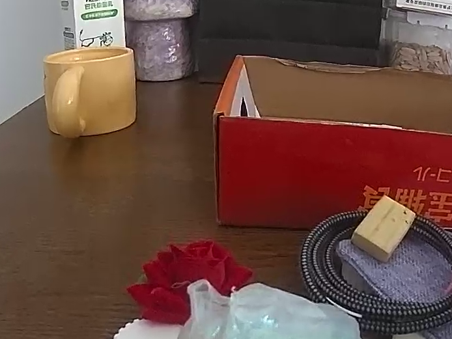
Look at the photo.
If the wooden block at pixel (382, 227) were dragged vertically to the bottom of the photo, would the bottom-right quarter contain it? Answer: yes
Would a person facing the camera need to reach to their right to get the yellow mug? Answer: yes
Would a block dropped immediately to the image-left of the yellow mug crowd the space between the yellow mug and the wooden block at pixel (382, 227)? Answer: no
To make the wooden block at pixel (382, 227) as far from the camera as the yellow mug, which way would the wooden block at pixel (382, 227) need to move, away from the camera or toward the camera? Answer: away from the camera
